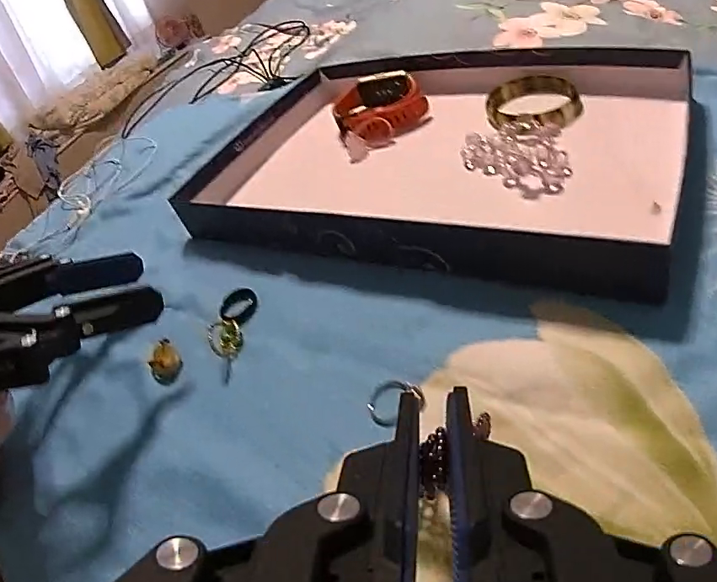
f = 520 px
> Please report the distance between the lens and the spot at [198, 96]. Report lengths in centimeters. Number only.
93
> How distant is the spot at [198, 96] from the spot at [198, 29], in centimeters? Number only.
182
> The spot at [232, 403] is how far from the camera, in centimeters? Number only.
23
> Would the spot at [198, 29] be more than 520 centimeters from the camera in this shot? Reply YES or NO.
NO
